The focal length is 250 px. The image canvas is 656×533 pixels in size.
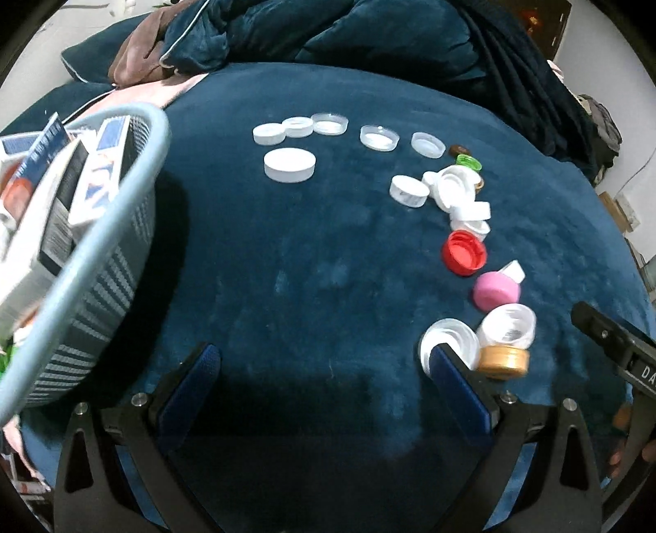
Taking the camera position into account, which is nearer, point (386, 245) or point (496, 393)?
point (496, 393)

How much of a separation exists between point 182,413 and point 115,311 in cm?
6.9

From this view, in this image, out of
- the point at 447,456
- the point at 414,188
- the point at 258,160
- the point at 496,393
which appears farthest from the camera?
the point at 258,160

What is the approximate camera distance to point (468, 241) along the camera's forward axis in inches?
6.18

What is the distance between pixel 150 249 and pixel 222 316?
2.97 inches

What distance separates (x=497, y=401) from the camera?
2.42 inches

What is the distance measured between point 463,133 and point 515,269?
295 mm

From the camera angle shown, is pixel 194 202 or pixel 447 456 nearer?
pixel 447 456

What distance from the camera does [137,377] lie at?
0.094m

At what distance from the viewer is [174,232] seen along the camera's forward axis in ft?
0.479

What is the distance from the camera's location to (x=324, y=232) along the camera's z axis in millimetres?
157

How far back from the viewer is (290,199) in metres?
0.171

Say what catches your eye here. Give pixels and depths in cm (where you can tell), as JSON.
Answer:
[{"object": "blue bed cover", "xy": [308, 267], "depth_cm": 14.2}, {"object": "basket", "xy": [162, 135], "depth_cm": 9.4}, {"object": "dark quilt", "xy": [328, 32]}]

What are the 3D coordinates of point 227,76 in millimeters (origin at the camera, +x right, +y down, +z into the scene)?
(-218, -431, 394)

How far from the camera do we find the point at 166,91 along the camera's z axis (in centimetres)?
33.6

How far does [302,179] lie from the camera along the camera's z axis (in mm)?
181

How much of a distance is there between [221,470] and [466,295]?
0.166 m

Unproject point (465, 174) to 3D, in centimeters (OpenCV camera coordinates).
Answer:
(12.0, -8.6, 18.3)
